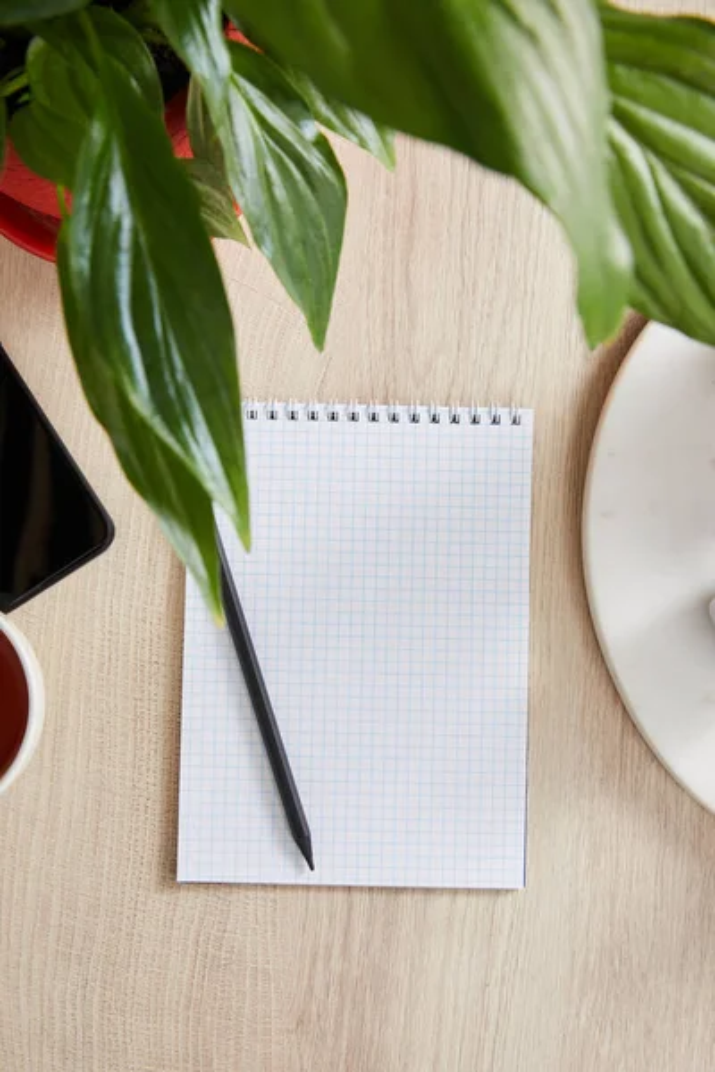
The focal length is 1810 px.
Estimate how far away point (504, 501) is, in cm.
79.8
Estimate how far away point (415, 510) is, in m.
0.801
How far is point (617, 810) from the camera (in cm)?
79.4
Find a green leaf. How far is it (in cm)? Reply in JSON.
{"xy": [152, 313], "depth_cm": 54.3}
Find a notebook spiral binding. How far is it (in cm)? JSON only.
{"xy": [383, 413], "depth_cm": 79.9}
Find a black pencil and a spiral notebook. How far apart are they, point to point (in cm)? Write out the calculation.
Black pencil: at (263, 711), depth ≈ 79.0 cm
Spiral notebook: at (370, 654), depth ≈ 79.9 cm
Offset in the image plane ≈ 5.3 cm
Depth offset = 79.9 − 79.0 = 0.9 cm
Distance = √(offset in the image plane² + depth offset²) = √(5.3² + 0.9²) = 5.4 cm
